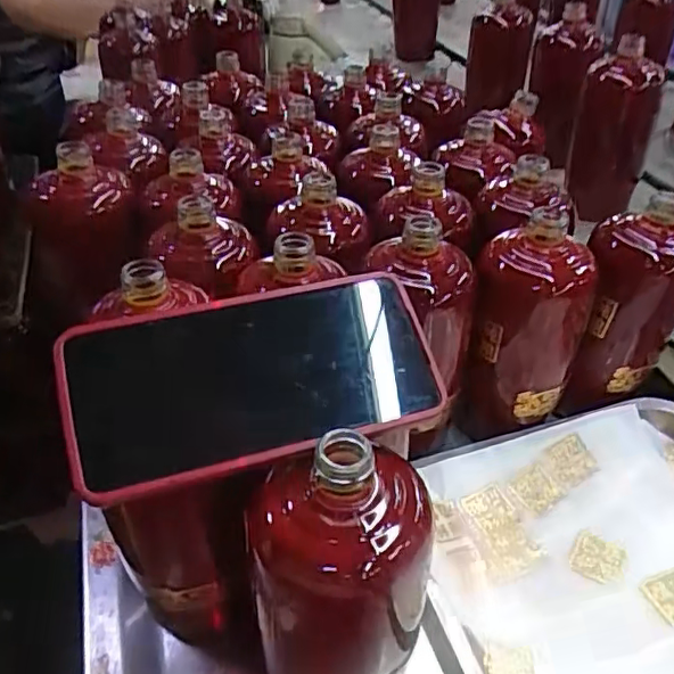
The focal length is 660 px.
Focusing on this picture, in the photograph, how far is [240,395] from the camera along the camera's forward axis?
309mm

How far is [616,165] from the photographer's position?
76.5 centimetres

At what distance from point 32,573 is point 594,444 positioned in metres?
1.061

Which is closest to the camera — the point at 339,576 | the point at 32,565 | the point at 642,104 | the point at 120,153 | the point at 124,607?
the point at 339,576

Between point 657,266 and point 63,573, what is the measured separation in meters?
1.126

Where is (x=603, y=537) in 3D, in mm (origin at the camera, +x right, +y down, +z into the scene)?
(185, 139, 455)

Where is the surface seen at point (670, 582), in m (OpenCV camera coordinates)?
(0.217, 0.160, 0.428)

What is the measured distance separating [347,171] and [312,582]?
1.385ft

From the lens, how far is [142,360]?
30.9cm

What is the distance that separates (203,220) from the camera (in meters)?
0.450

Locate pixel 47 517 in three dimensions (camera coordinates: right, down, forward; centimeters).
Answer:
(-52.2, 32.5, 118.4)

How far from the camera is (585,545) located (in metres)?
0.451

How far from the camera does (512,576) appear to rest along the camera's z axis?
434mm

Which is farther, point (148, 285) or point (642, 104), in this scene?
point (642, 104)

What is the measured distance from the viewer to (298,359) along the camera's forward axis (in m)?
0.309

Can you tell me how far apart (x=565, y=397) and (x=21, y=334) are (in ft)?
2.754

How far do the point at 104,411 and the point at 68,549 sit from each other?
1.021 metres

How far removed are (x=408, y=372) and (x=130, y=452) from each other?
0.144m

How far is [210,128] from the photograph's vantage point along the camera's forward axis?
1.932 ft

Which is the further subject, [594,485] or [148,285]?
[594,485]

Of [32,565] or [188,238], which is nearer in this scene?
[188,238]

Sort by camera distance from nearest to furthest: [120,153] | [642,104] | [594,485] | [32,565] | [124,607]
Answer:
[124,607] < [594,485] < [120,153] < [642,104] < [32,565]

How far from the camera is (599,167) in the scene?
772mm
